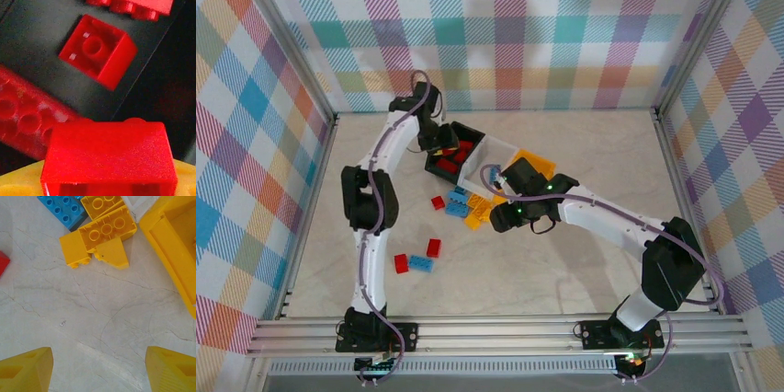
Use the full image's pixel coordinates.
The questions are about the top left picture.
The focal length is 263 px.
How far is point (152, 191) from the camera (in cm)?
6.5
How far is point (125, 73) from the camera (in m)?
0.188
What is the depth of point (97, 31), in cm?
15.9
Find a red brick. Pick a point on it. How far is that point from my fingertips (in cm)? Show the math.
Where the fingertips would meet: at (109, 171), depth ≈ 9.3 cm
Red brick: at (109, 158), depth ≈ 6.5 cm
Ahead = object depth − fingertip depth = 6.5 − 9.3 = -2.8 cm
Right of the fingertips ≈ 0.0 cm
Down from the fingertips ≈ -1.4 cm
Total distance = √(ahead² + right² + down²) = √((-2.8)² + 0.0² + (-1.4)²) = 3.1 cm
